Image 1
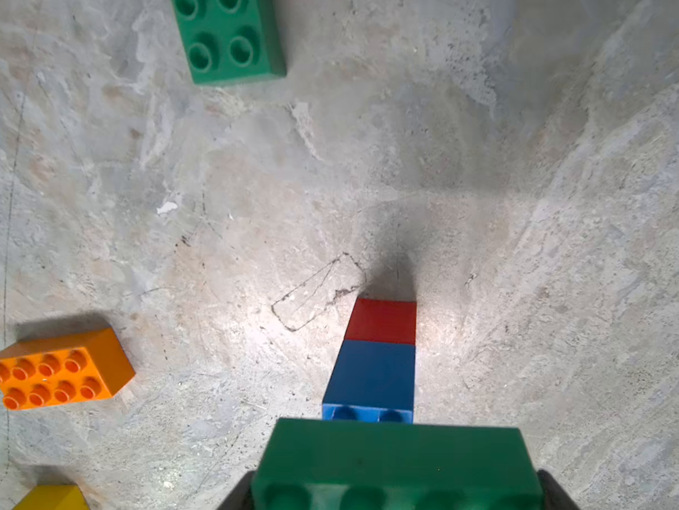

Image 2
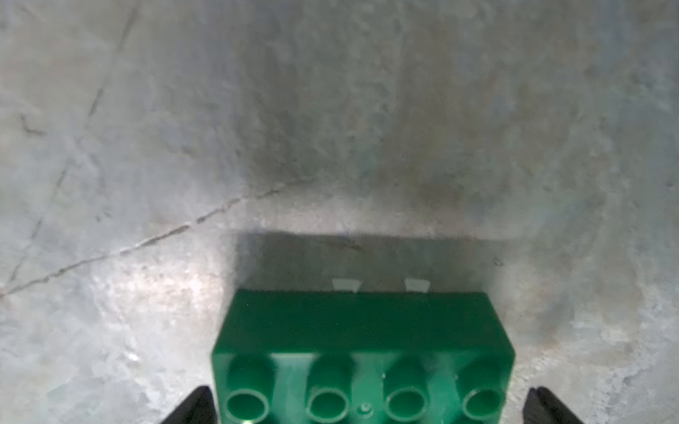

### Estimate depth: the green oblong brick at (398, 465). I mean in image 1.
The distance from the camera to the green oblong brick at (398, 465) is 81 mm.

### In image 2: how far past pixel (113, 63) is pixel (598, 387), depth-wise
Taking pixel (113, 63) as the reference, pixel (598, 387) is farther away by 37 mm.

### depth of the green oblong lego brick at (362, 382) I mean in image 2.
The green oblong lego brick at (362, 382) is at a depth of 83 mm.

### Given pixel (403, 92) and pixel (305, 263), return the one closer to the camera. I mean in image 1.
Of pixel (403, 92) and pixel (305, 263), the camera is closer to pixel (403, 92).

